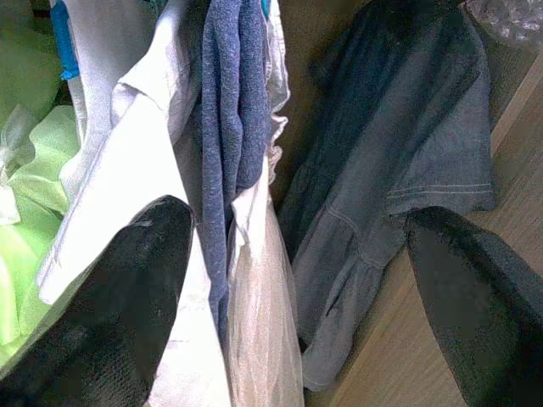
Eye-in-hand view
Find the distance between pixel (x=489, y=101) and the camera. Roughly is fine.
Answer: about 11 in
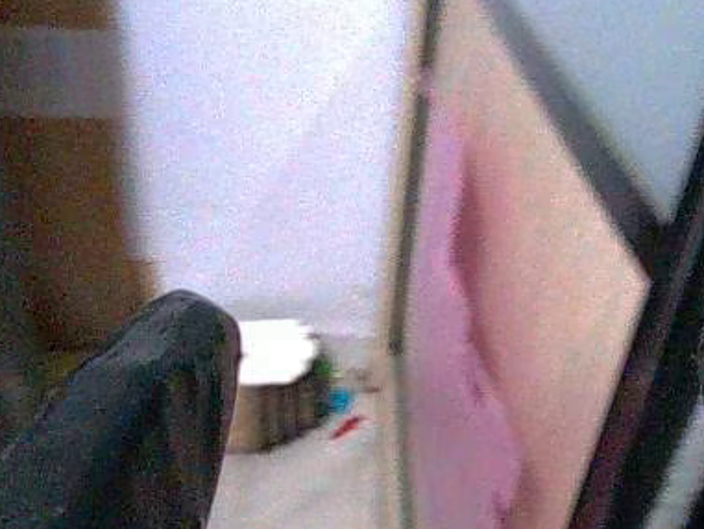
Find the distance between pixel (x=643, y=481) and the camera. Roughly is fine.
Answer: about 10 in
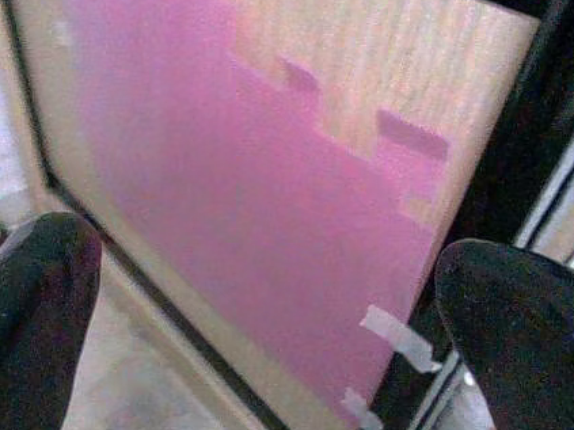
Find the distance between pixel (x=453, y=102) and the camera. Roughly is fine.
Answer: about 13 in
